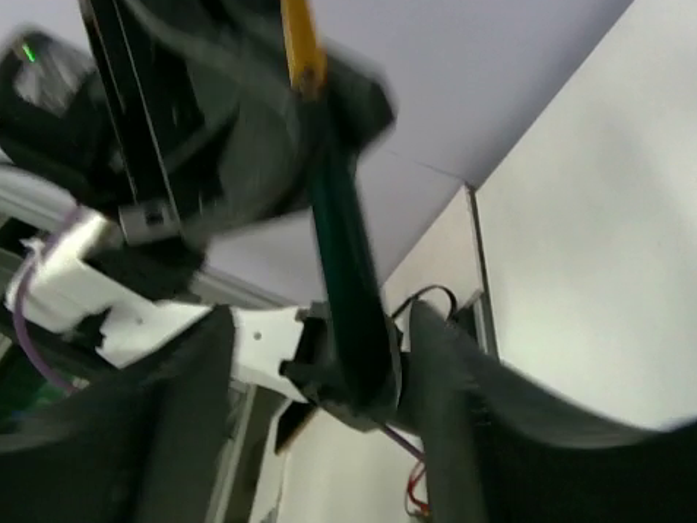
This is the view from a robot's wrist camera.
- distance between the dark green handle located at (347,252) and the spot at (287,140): 2.9 cm
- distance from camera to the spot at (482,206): 62.8 cm
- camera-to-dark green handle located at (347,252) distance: 13.3 cm
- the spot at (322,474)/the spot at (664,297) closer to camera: The spot at (664,297)
